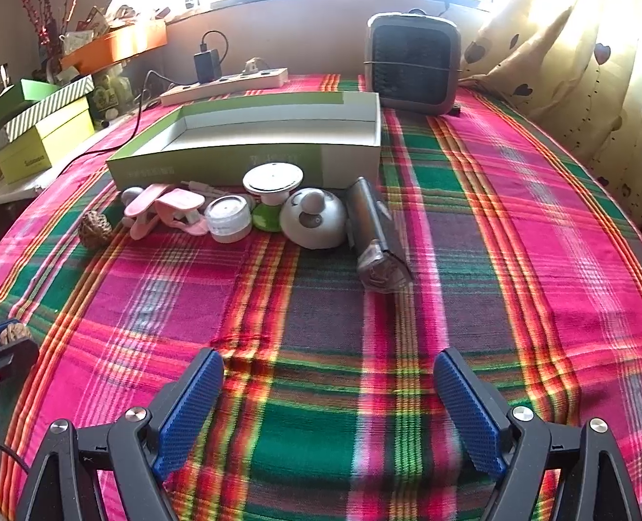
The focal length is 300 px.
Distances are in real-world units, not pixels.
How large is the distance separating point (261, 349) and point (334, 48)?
66.2 cm

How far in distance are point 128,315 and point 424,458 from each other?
16.0cm

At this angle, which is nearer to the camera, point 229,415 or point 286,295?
point 229,415

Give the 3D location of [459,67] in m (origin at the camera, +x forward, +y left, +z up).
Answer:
(0.275, -0.161, 0.231)

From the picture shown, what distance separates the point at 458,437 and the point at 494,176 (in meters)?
0.216

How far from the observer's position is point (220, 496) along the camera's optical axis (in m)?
0.080

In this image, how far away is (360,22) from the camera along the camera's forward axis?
1.616 feet

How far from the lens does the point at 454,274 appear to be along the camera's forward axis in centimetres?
15.0

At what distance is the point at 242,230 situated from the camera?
173mm

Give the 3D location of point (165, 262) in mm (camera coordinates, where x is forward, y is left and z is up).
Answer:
(168, 96, 0)

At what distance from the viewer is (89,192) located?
256 millimetres

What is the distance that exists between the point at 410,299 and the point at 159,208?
0.555 ft

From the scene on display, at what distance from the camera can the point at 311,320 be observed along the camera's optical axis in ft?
0.445

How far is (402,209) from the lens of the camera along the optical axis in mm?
191

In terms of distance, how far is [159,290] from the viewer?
153 millimetres

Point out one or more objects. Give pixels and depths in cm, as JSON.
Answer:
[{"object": "power strip", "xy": [226, 81], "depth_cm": 46.1}, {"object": "white jar", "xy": [229, 220], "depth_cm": 16.6}, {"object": "open green box", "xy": [250, 159], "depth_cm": 20.0}, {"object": "small heater", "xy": [414, 64], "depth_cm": 28.5}, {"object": "grey dome", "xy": [312, 225], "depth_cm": 16.0}]

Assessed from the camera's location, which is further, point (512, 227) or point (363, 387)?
point (512, 227)
